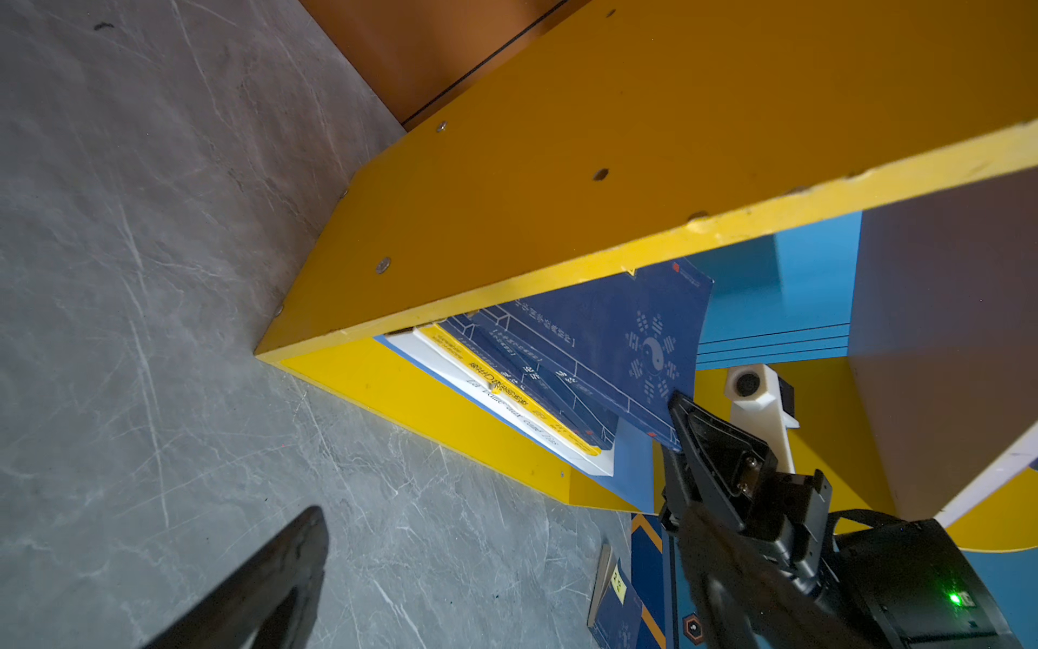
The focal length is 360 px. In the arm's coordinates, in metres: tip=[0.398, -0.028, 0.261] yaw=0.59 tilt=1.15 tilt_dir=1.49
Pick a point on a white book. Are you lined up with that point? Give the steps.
White book: at (515, 415)
Where the gripper would land if it went straight down: (183, 487)
Error right in the image ≈ 0.141 m
Error up in the image ≈ 0.042 m
Image right, in the arm's axes = (cos(yaw), sin(yaw)) = (cos(0.59), sin(0.59)) = (0.831, 0.556)
Image up, in the arm's axes = (-sin(yaw), cos(yaw)) = (-0.556, 0.831)
Move = error right · image right + error up · image up = 0.141 · (0.831, 0.556) + 0.042 · (-0.556, 0.831) = (0.094, 0.113) m
New position = tip + move = (0.398, -0.028) + (0.094, 0.113) = (0.492, 0.085) m
Length of the move = √(0.094² + 0.113²) = 0.147 m
Lined up (within 0.02 m)? 0.147 ≥ 0.02, so no
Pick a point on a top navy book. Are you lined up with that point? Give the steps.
Top navy book: at (617, 336)
Where the gripper would land if it went straight down: (183, 487)
Error right in the image ≈ 0.134 m
Error up in the image ≈ 0.081 m
Image right, in the arm's axes = (cos(yaw), sin(yaw)) = (cos(0.59), sin(0.59)) = (0.831, 0.556)
Image up, in the arm's axes = (-sin(yaw), cos(yaw)) = (-0.556, 0.831)
Move = error right · image right + error up · image up = 0.134 · (0.831, 0.556) + 0.081 · (-0.556, 0.831) = (0.066, 0.142) m
New position = tip + move = (0.398, -0.028) + (0.066, 0.142) = (0.464, 0.114) m
Length of the move = √(0.066² + 0.142²) = 0.157 m
Lined up (within 0.02 m)? 0.157 ≥ 0.02, so no
